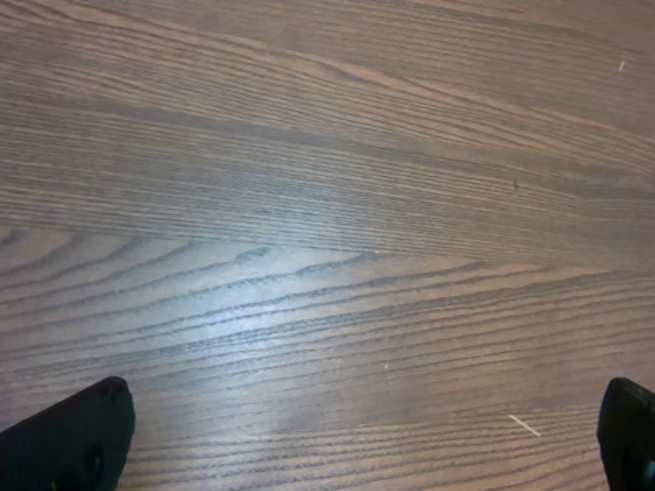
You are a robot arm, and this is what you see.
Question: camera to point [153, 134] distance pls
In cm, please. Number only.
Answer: 29.9

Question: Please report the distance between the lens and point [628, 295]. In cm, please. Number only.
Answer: 40.5

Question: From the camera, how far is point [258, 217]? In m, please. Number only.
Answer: 0.308

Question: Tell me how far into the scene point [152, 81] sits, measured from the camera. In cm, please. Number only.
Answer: 30.8

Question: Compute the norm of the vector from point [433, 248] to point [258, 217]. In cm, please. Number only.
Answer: 13.8

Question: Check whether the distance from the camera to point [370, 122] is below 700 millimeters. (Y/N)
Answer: Y

